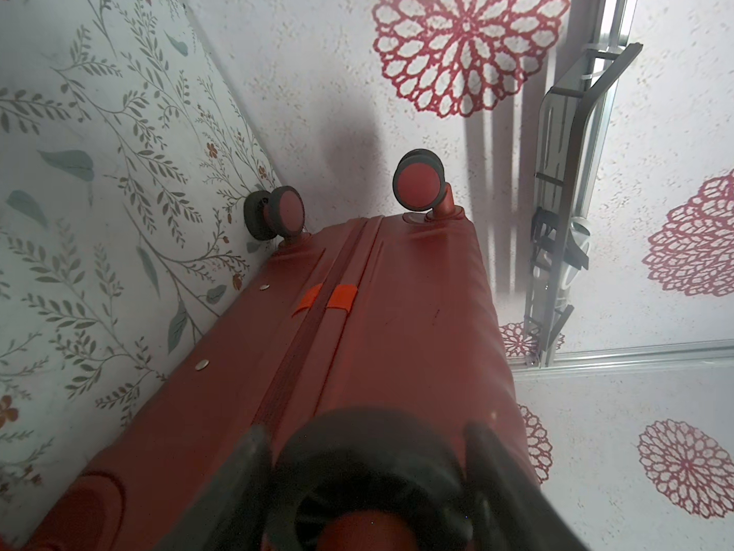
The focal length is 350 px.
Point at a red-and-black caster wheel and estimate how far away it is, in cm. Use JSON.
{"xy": [274, 209], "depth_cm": 37.7}
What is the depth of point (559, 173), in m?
0.372
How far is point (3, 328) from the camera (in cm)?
17.2
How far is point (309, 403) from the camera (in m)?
0.175
